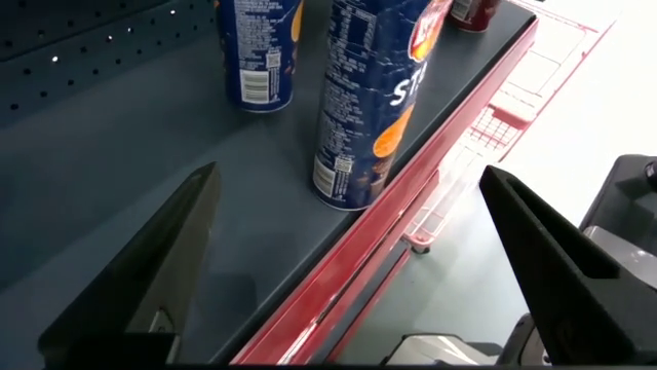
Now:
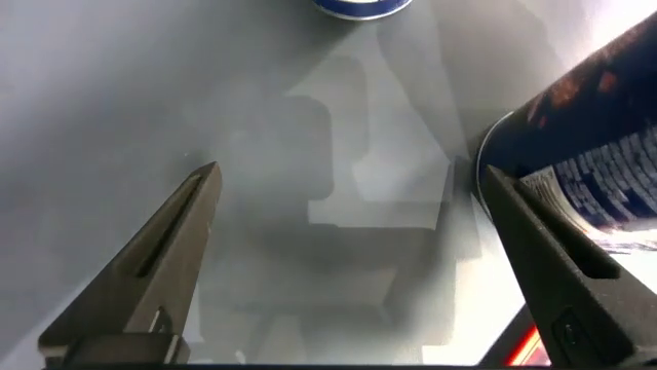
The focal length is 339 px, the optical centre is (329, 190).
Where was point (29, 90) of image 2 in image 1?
[89, 136]
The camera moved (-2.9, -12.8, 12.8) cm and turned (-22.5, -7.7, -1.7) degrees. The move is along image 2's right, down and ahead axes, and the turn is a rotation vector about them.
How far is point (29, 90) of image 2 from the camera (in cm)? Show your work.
Match in image 1: (89, 136)
Lens distortion: small
Without the rotation = (89, 136) rotated by (22.5, 7.7, 1.7) degrees = (126, -13)
Shift in y = -13 - 90 = -103 px
Pixels from centre = -13 - 190 = -203 px
Depth = (focal length * move down - pixels from centre * move ahead) / shift = (339 * (-12.8) - (-203) * 12.8) / (-103) = (-4339.2 - (-2598.4)) / (-103) = -1740.8 / (-103) = 16.9 cm
